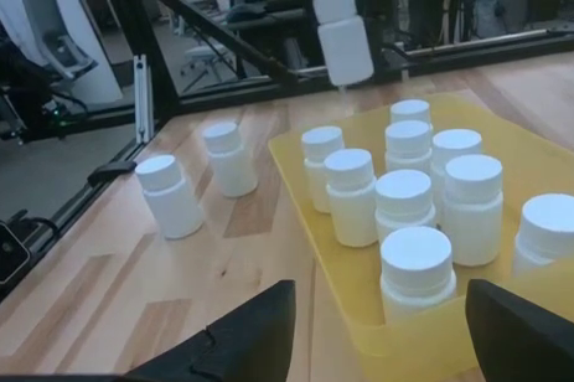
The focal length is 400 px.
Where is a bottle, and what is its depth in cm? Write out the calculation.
Location: (472, 181)
Opposite edges: (473, 155), (473, 266)
Span in pixels = 266 - 155 = 111 px
Actual span: about 7.6 cm
Depth = focal length * actual span / span in pixels = 400 * 7.6 / 111 = 27.4 cm
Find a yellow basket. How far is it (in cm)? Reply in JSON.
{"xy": [414, 351], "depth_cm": 19.3}
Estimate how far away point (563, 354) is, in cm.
6.6
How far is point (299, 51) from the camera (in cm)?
125.4
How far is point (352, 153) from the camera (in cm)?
30.5
